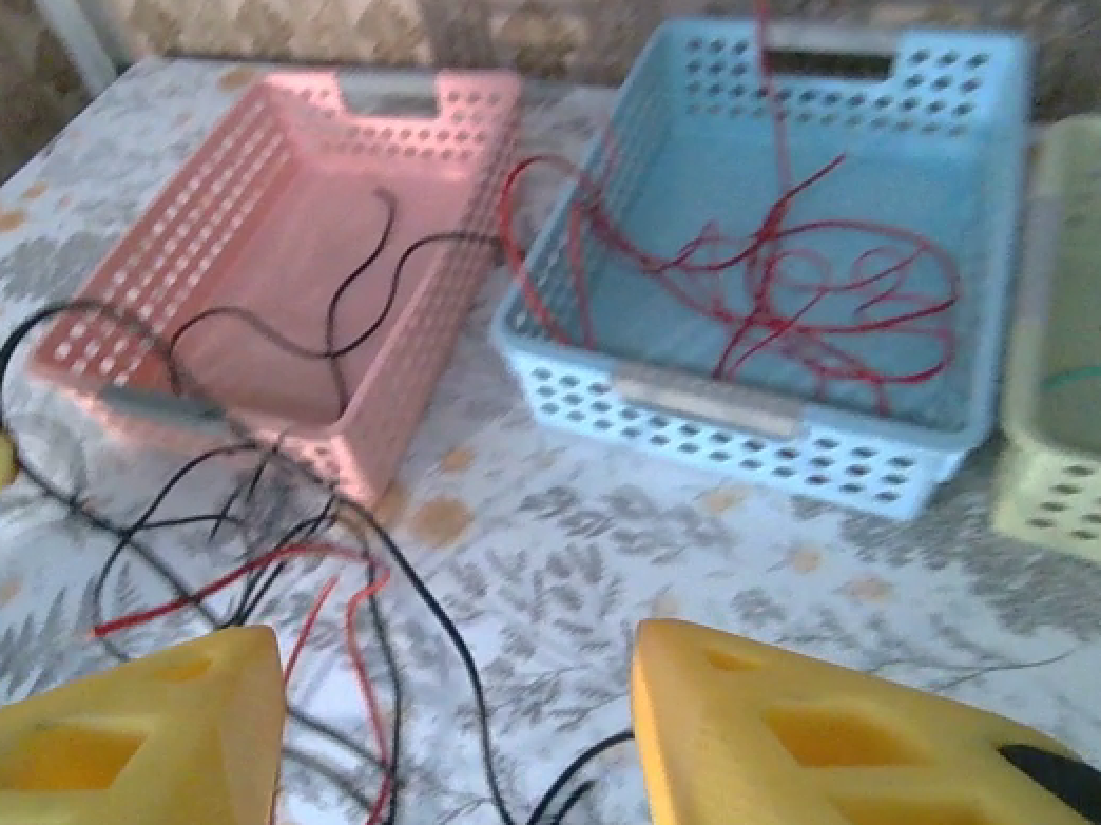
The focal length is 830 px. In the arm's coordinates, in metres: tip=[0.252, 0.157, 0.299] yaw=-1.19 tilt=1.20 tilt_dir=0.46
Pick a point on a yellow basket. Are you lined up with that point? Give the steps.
Yellow basket: at (1057, 471)
Going straight down, the gripper lands: below the picture
Error right in the picture: about 0.191 m
Error up in the picture: about 0.137 m
Picture right, in the arm's axes = (cos(yaw), sin(yaw)) = (cos(-1.19), sin(-1.19)) = (0.372, -0.928)
Picture up, in the arm's axes = (-sin(yaw), cos(yaw)) = (0.928, 0.372)
Move = error right * picture right + error up * picture up = 0.191 * (0.372, -0.928) + 0.137 * (0.928, 0.372) = (0.198, -0.126) m
New position = tip + move = (0.252, 0.157) + (0.198, -0.126) = (0.450, 0.031) m
Distance to move = sqrt(0.198^2 + (-0.126)^2) = 0.235 m
Lined up (within 0.02 m)? 0.235 >= 0.02, so no
